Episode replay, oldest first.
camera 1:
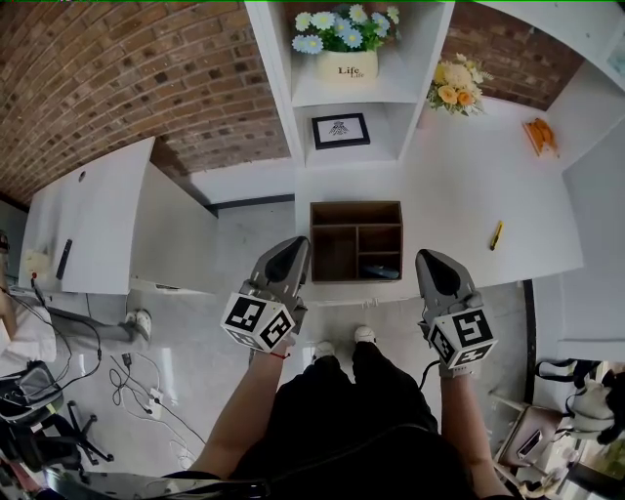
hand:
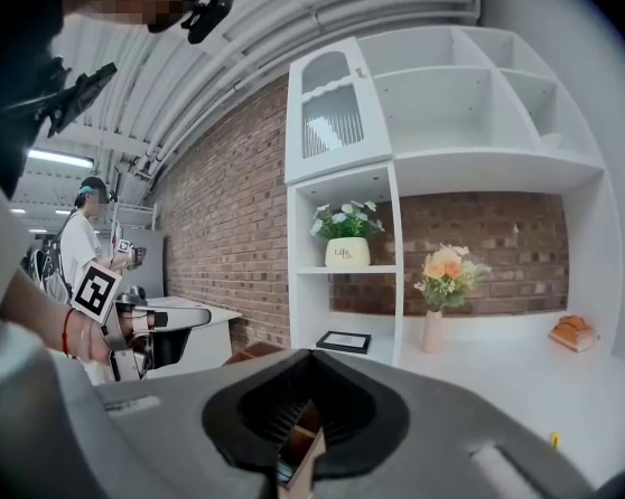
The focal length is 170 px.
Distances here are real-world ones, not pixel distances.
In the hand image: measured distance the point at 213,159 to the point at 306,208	1.369m
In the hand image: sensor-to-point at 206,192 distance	1.303m
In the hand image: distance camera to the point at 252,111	1.137m
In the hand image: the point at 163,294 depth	1.535m
